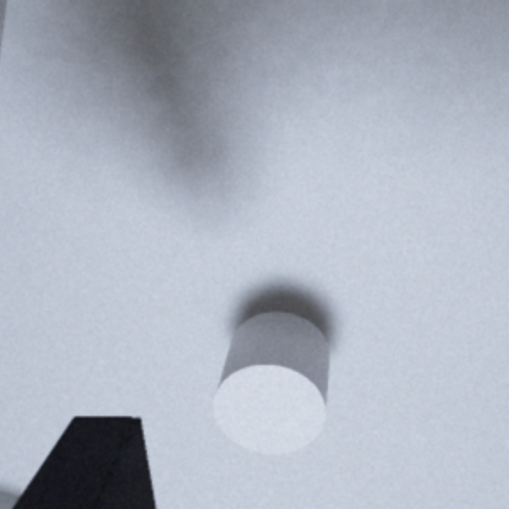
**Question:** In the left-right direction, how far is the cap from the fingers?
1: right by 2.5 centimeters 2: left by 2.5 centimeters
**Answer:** 2

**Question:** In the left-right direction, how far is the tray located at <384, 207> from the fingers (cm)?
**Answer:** Left by 0.5 centimeters.

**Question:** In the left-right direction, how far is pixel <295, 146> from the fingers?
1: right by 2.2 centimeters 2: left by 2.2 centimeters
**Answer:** 2

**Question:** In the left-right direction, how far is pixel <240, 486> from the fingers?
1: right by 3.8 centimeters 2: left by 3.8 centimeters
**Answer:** 2

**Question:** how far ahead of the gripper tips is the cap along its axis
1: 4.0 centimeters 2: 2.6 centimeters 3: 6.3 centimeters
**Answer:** 1

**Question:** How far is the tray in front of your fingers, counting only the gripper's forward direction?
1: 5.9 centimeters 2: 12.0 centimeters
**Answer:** 1

